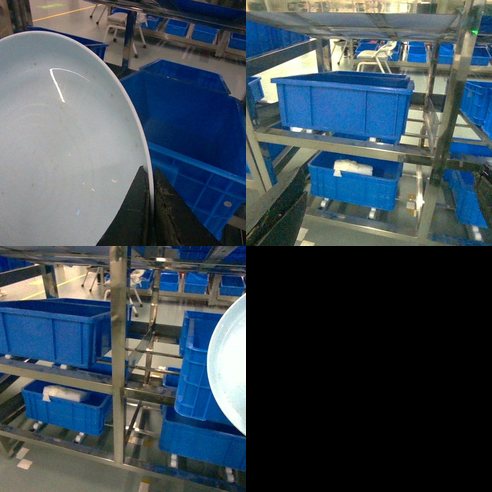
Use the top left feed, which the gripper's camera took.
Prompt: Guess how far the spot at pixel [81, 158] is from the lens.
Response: 12.1cm

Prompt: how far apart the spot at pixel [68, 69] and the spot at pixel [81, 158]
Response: 5.3cm

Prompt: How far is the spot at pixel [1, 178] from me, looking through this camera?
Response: 13.9cm

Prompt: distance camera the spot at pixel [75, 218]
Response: 11.5cm

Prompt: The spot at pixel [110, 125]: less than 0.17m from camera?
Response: yep

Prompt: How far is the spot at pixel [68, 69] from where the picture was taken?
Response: 12.4cm

